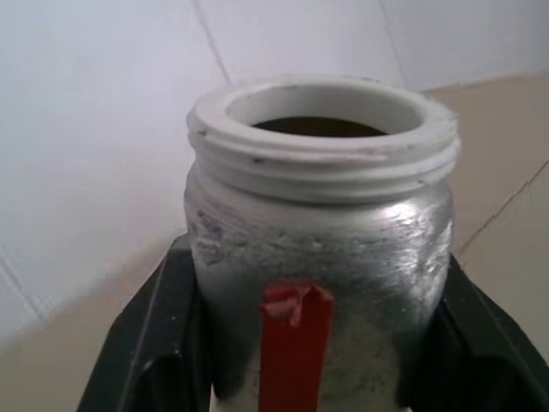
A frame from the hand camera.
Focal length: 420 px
[request] I'd like the distance from the camera to point (287, 245). Answer in centimetres.
[reply] 5.5
[request] Is the camera closer to point (545, 157) than to point (119, 320)? (yes/no)
[reply] No
[request] Please tell me the depth of point (383, 29) as seen from the camera. Answer in centimetres.
[reply] 82.1
[request] Is point (223, 73) farther from the camera than point (415, 347), or is it the other way around?
[reply] point (223, 73)
[request] Is the camera more than 10 centimetres away from point (316, 88)? (yes/no)
[reply] No
[request] How far from point (119, 320) is point (383, 29) (centimetres)?
[reply] 87.5
